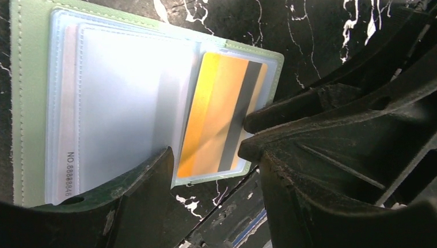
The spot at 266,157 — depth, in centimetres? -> Roughly 13.3 cm.
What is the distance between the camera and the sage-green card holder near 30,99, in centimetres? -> 10.9 cm.
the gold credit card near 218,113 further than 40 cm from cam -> Nope
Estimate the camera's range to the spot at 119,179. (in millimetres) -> The camera is 96 mm from the spot at 119,179.
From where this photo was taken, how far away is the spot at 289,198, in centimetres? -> The spot at 289,198 sits about 8.8 cm away.
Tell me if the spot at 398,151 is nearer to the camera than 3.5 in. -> Nope
